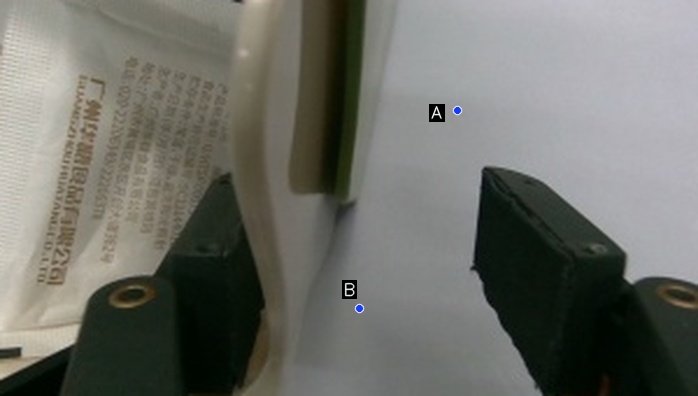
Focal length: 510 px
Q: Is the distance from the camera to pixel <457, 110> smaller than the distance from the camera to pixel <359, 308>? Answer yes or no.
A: No.
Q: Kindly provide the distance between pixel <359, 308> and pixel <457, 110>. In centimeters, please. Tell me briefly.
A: The estimated distance from pixel <457, 110> to pixel <359, 308> is 7.5 centimetres.
